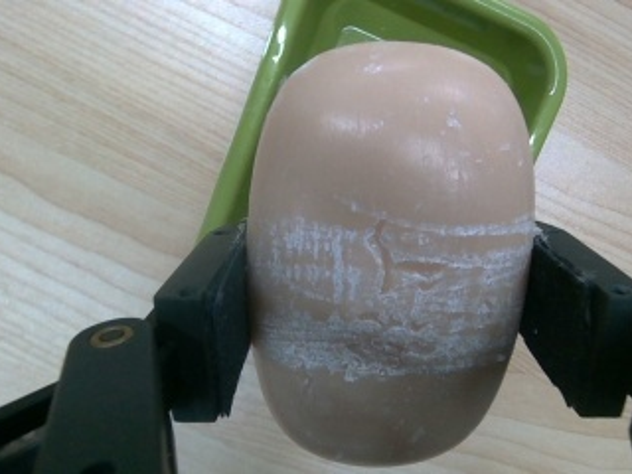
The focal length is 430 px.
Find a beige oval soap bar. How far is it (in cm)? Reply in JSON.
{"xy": [392, 228], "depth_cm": 6.8}
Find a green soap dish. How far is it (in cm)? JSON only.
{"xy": [482, 26], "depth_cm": 13.1}
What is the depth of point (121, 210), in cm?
16.5
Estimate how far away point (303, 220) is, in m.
0.070
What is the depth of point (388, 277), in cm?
7.1
